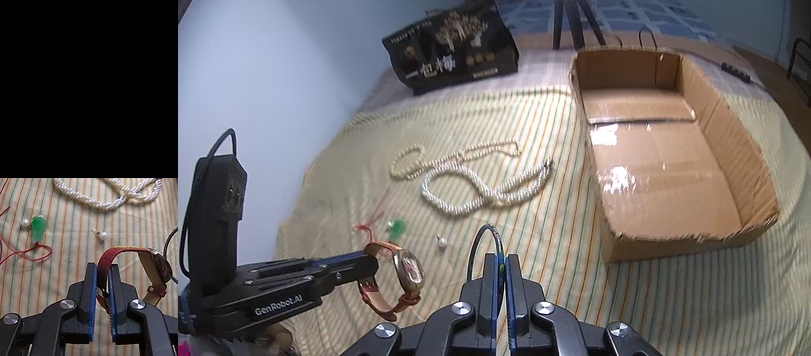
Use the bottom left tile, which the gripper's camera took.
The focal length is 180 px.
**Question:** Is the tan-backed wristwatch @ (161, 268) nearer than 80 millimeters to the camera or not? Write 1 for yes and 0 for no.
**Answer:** 0

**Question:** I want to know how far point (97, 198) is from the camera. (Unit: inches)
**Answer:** About 8.2 inches

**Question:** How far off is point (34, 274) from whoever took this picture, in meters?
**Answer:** About 0.178 meters

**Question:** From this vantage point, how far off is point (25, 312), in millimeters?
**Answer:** About 170 millimeters

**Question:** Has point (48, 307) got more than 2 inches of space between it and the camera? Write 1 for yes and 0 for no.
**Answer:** 1

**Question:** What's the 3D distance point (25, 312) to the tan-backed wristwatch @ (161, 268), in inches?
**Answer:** About 5.2 inches

